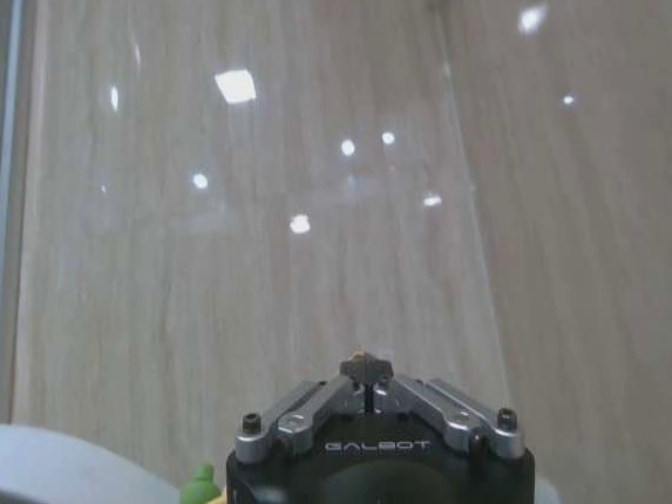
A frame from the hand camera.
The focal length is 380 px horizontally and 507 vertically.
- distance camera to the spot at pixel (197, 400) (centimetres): 76.6
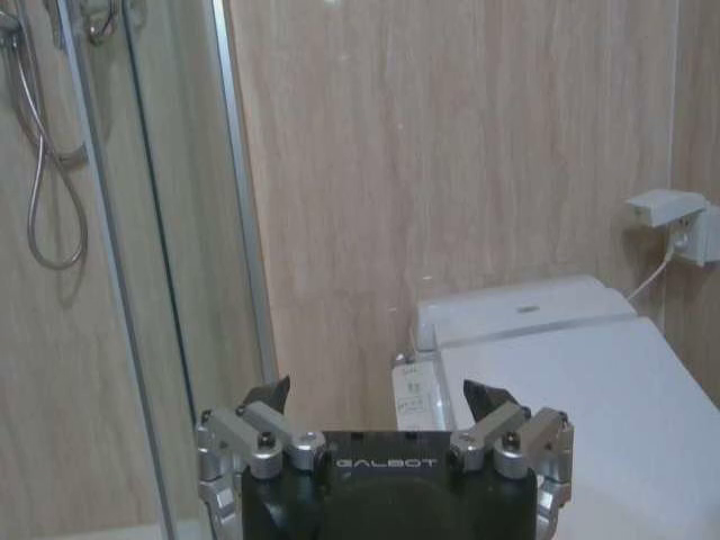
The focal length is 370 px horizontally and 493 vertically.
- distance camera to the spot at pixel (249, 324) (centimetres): 90.4
